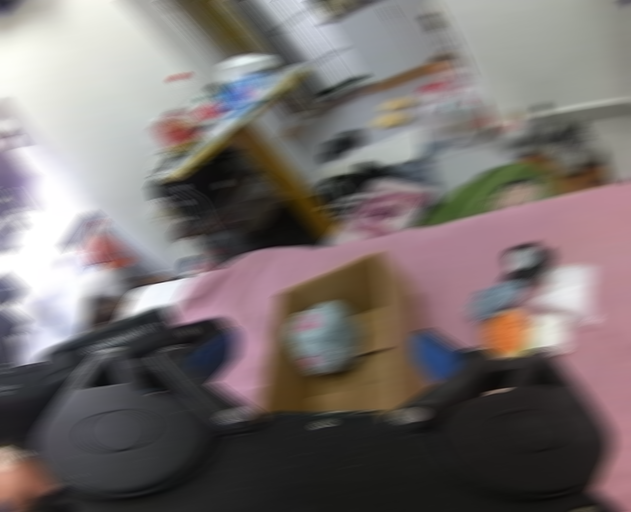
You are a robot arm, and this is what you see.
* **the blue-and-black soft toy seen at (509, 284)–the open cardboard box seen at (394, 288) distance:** 13.0 cm
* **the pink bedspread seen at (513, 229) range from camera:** 31.9 cm
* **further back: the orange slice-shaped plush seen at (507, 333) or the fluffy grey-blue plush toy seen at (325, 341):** The fluffy grey-blue plush toy
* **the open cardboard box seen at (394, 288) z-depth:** 29.8 cm
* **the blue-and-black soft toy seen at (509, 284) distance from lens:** 27.3 cm
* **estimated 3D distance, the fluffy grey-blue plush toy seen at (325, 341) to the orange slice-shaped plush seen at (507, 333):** 19.3 cm
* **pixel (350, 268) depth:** 33.8 cm
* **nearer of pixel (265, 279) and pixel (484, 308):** Pixel (484, 308)
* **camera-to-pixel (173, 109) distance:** 66.8 cm
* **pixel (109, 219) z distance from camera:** 118.7 cm
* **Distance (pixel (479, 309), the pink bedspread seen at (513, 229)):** 12.4 cm
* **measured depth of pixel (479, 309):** 28.4 cm
